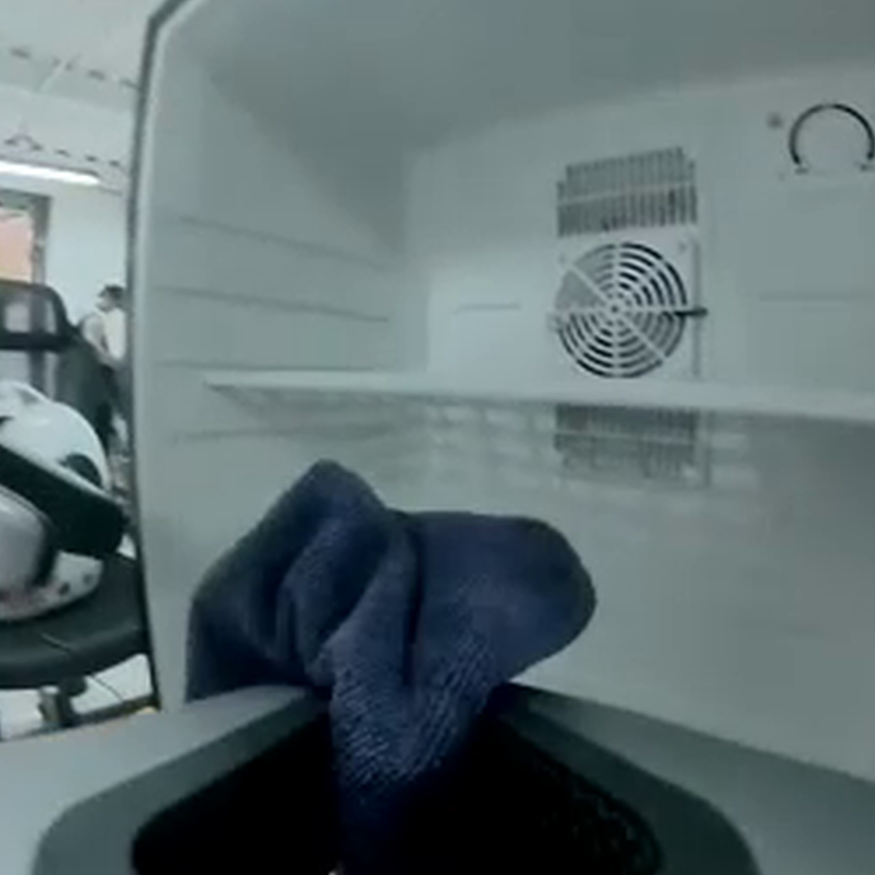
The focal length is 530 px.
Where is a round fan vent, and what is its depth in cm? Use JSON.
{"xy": [624, 313], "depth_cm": 29.3}
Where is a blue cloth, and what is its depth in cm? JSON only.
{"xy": [351, 600], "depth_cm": 10.0}
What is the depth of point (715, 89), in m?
0.251
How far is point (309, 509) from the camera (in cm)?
10.7
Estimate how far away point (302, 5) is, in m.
0.222
